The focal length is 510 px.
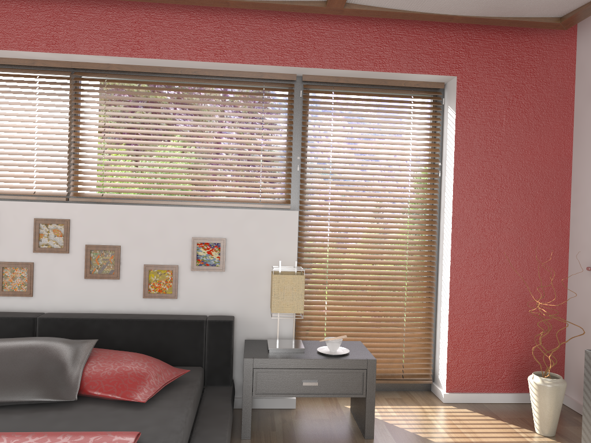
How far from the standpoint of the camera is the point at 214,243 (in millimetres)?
3066

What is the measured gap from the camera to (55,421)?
2.05 metres

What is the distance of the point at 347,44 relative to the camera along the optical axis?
3224 mm

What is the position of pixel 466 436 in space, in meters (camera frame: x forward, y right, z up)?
(2.78, 0.92, -1.17)

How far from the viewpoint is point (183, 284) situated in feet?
10.0

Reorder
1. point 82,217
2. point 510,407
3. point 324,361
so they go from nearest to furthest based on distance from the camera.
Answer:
point 324,361 → point 82,217 → point 510,407

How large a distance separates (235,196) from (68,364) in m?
1.50

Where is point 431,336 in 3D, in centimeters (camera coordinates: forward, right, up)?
(347, 93, -78)

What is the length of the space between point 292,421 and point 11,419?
57.0 inches

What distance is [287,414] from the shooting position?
301 centimetres

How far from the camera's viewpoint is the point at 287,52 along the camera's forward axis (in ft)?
10.5

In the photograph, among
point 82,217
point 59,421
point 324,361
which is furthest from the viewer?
point 82,217

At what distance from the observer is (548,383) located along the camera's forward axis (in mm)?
2776

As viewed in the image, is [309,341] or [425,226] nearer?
[309,341]

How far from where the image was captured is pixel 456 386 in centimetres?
331

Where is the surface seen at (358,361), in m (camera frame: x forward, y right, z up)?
(2.70, 0.33, -0.74)

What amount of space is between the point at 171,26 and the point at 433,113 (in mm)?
1785

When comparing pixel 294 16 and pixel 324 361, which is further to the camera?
pixel 294 16

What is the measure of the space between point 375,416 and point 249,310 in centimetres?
98

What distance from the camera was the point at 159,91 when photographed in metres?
3.36

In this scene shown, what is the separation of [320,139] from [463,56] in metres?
1.05

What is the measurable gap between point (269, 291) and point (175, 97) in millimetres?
1418

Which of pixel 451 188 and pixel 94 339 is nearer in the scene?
pixel 94 339
